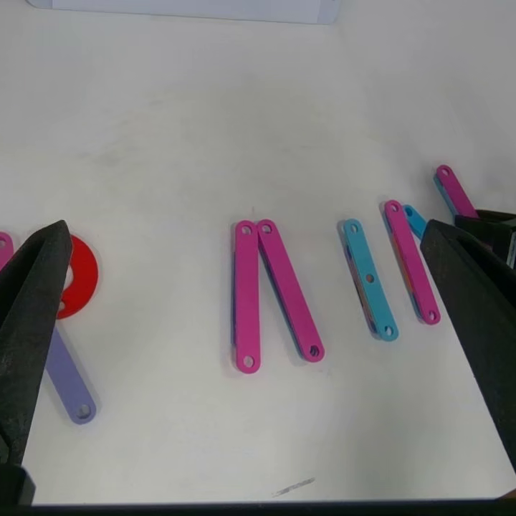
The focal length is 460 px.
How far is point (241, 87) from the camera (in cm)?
47.0
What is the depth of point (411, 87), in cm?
55.6
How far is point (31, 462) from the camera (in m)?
0.300
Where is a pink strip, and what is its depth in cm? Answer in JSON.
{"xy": [402, 237], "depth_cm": 45.8}
